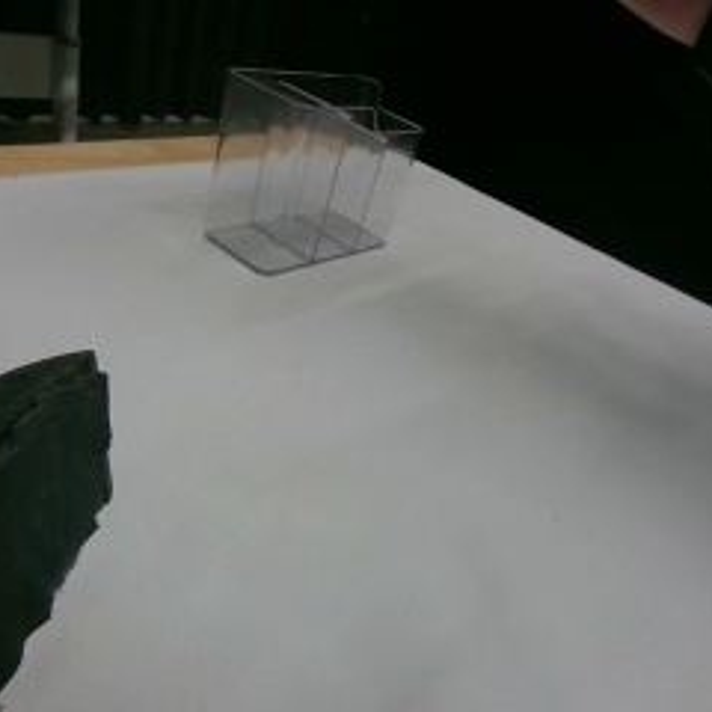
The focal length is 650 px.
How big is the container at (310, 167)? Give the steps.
Physical size ≈ 13.1 cm
Edges: (297, 268), (328, 74)
Size in the image = sqrt((328 - 297)^2 + (268 - 74)^2) = 196 px
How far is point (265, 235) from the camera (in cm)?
38.5
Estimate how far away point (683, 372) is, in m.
0.440
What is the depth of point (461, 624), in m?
0.221
